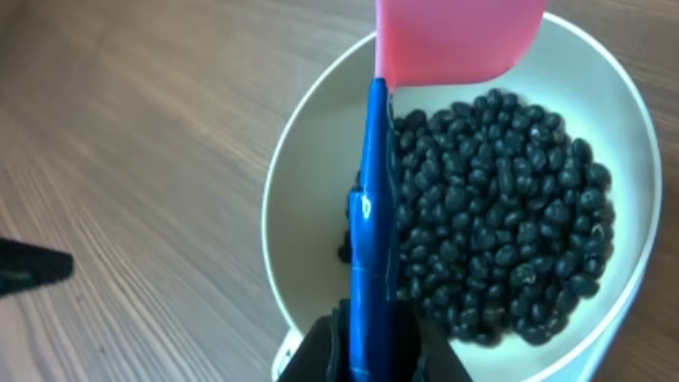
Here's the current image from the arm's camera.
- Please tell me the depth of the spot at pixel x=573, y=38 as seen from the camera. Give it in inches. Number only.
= 7.8
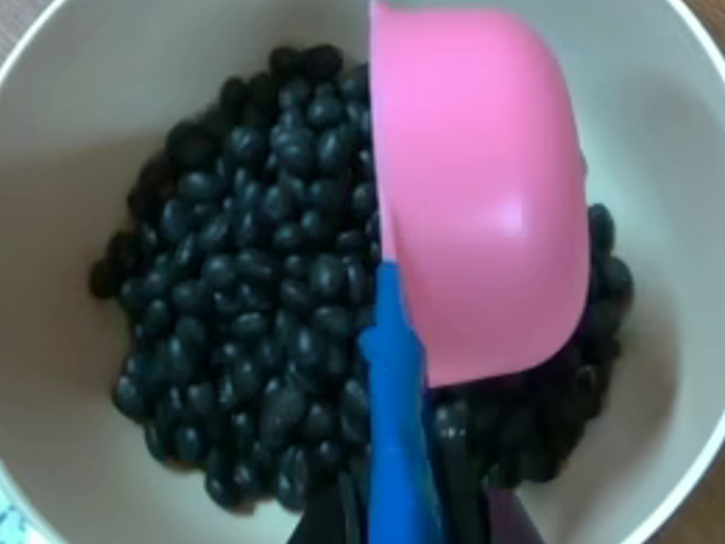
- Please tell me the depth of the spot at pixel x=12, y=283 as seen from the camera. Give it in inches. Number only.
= 8.2
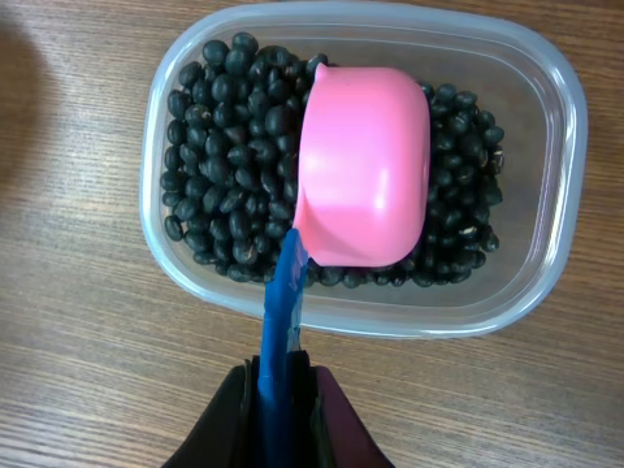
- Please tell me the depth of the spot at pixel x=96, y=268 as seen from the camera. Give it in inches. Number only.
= 9.4
